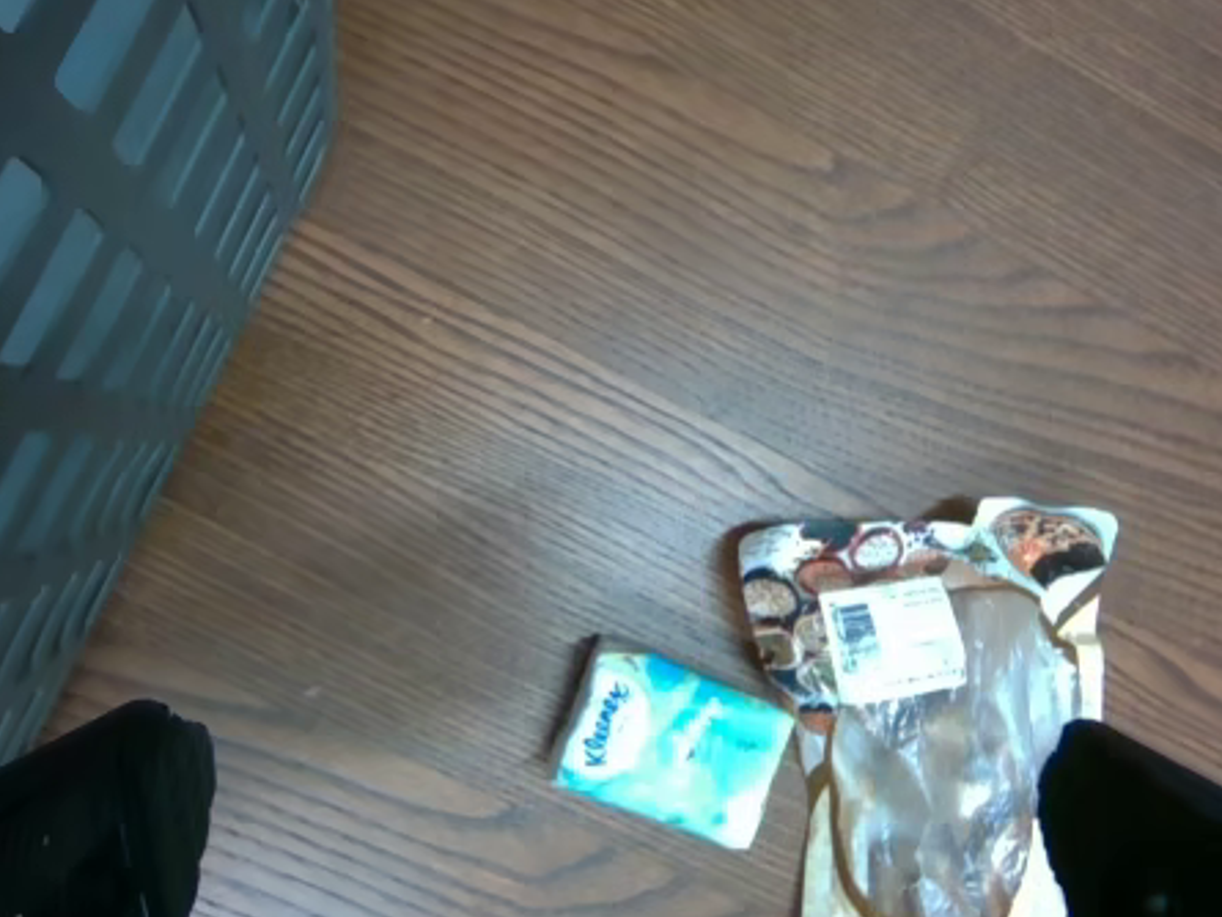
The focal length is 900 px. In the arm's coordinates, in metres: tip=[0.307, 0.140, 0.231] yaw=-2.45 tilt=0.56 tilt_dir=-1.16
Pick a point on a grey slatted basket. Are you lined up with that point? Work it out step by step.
Grey slatted basket: at (37, 111)
Going straight down, the gripper lands at: (496, 584)
Gap right in the picture ≈ -0.076 m
Gap up in the picture ≈ 0.081 m
Picture right, in the arm's axes = (cos(yaw), sin(yaw)) = (cos(-2.45), sin(-2.45)) = (-0.770, -0.638)
Picture up, in the arm's axes = (-sin(yaw), cos(yaw)) = (0.638, -0.770)
Move = gap right * picture right + gap up * picture up = -0.076 * (-0.770, -0.638) + 0.081 * (0.638, -0.770) = (0.110, -0.014) m
Target = tip + move = (0.307, 0.140) + (0.110, -0.014) = (0.417, 0.126) m
Length of the move = sqrt(0.110^2 + (-0.014)^2) = 0.111 m
Lined up (within 0.02 m)? 0.111 >= 0.02, so no
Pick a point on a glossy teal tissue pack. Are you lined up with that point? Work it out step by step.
Glossy teal tissue pack: at (671, 742)
Going straight down, the gripper lands at: (496, 584)
Gap right in the picture ≈ 0.060 m
Gap up in the picture ≈ -0.053 m
Picture right, in the arm's axes = (cos(yaw), sin(yaw)) = (cos(-2.45), sin(-2.45)) = (-0.770, -0.638)
Picture up, in the arm's axes = (-sin(yaw), cos(yaw)) = (0.638, -0.770)
Move = gap right * picture right + gap up * picture up = 0.060 * (-0.770, -0.638) + (-0.053) * (0.638, -0.770) = (-0.080, 0.003) m
Target = tip + move = (0.307, 0.140) + (-0.080, 0.003) = (0.227, 0.143) m
Length of the move = sqrt((-0.080)^2 + 0.003^2) = 0.080 m
Lined up (within 0.02 m)? 0.080 >= 0.02, so no
